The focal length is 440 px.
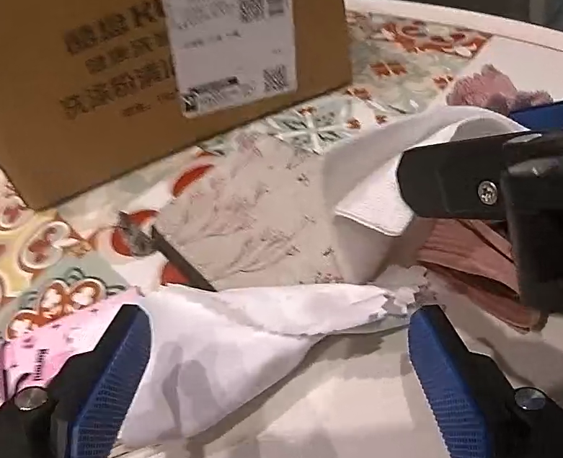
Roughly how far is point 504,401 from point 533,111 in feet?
0.295

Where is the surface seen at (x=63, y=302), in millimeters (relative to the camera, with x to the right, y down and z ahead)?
(-105, 37, 195)

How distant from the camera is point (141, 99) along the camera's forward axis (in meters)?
0.234

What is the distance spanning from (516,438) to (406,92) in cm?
24.5

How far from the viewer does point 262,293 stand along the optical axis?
0.491 feet

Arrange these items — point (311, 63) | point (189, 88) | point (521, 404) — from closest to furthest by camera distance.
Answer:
point (521, 404)
point (189, 88)
point (311, 63)

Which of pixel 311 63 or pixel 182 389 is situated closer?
pixel 182 389

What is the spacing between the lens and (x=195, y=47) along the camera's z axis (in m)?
0.227

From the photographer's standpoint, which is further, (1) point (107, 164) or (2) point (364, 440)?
(1) point (107, 164)

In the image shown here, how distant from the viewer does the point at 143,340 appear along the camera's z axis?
0.110 meters

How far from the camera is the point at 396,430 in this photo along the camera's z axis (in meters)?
0.132

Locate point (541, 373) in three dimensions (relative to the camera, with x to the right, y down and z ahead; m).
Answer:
(0.092, 0.053, 0.132)

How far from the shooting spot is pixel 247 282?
17.3cm

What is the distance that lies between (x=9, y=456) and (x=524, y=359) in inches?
6.11

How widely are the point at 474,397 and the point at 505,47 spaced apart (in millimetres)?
318

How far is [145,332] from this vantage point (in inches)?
4.44

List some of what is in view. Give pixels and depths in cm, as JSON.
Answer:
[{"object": "thin white cloth", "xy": [255, 348], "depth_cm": 13.5}, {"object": "pink card pack", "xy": [46, 352], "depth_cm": 14.1}]

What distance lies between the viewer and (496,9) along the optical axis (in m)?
0.390
